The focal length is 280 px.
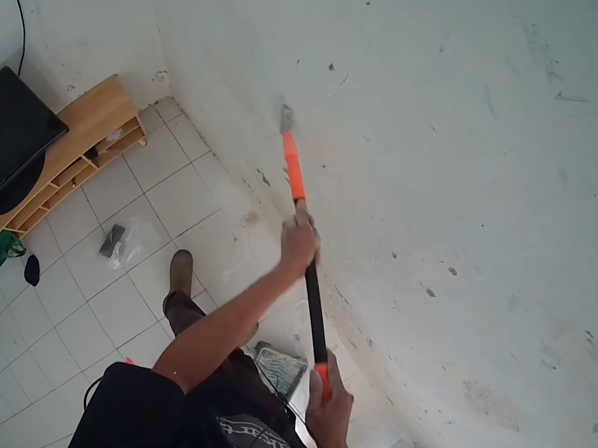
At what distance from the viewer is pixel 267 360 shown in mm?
1279

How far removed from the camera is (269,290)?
42.9 centimetres

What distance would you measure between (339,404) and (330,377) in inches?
1.84

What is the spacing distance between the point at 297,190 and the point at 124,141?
1.05 metres

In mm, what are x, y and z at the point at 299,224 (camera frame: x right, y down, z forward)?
(1, 2, 473)

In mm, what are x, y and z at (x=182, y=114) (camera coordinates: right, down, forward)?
(-636, -633, 1382)

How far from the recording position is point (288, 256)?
0.45 meters

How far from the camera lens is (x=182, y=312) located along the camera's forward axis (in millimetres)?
840

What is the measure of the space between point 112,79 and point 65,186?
58.1cm

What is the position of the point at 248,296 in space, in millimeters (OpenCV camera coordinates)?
(-76, 112, 415)

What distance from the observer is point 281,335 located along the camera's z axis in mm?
1339

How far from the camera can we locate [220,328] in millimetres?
386

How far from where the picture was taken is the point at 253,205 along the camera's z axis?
141.9cm

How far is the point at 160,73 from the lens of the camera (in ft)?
3.89

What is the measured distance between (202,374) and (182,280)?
3.014 ft

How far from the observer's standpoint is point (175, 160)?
1345 mm

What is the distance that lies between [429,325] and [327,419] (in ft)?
1.25

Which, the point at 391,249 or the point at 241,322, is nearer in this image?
the point at 241,322

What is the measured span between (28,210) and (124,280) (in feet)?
2.12
